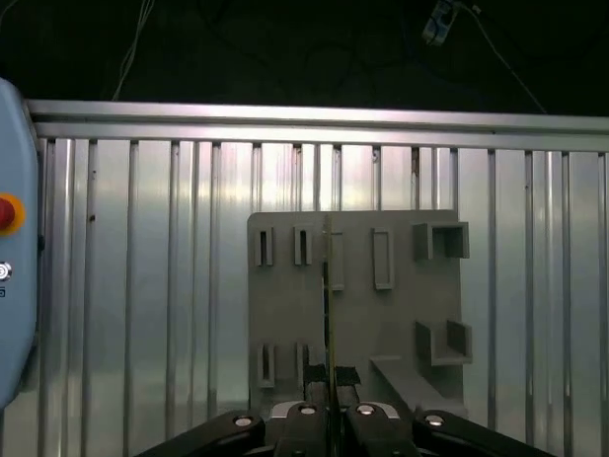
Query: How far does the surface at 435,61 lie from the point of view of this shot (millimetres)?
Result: around 1248 mm
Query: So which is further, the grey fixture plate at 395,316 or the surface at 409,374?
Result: the grey fixture plate at 395,316
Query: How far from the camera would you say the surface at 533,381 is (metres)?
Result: around 0.391 m
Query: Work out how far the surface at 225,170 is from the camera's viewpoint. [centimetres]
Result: around 38.6 cm
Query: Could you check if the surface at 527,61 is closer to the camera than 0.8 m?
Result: no
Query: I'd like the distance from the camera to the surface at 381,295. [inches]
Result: around 14.9 in
